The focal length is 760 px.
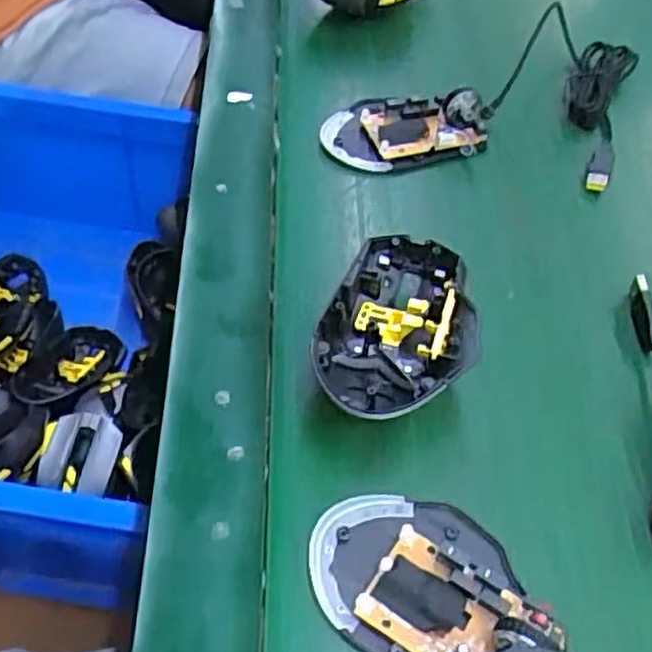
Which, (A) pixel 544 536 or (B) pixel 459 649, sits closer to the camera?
(B) pixel 459 649

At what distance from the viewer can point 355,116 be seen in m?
0.51

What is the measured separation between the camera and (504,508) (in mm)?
347

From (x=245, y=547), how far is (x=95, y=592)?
1.214ft

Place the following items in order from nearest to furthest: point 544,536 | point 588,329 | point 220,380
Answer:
1. point 544,536
2. point 220,380
3. point 588,329

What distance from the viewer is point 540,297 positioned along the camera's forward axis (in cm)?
43.1

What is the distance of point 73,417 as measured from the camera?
60.8 centimetres

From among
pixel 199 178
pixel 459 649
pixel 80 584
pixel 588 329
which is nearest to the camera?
pixel 459 649

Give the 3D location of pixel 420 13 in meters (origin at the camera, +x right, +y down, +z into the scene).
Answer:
(0.075, -0.250, 0.607)

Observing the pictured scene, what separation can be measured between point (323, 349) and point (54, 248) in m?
0.64

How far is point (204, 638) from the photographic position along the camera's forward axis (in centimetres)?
30.9

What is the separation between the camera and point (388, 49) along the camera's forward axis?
0.56 m

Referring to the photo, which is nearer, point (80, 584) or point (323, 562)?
point (323, 562)

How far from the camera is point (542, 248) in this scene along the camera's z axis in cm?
45.6

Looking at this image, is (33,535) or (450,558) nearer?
(450,558)

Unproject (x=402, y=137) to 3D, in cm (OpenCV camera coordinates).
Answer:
(5.0, -12.2, 49.4)

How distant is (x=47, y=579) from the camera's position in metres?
0.64

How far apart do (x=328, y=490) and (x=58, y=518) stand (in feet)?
0.81

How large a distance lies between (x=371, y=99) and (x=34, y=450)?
0.37 metres

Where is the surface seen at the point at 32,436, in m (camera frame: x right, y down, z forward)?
(-0.227, 0.086, 0.596)

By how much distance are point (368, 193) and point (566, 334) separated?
0.485ft

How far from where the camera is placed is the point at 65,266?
0.91m

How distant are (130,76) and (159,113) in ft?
0.24
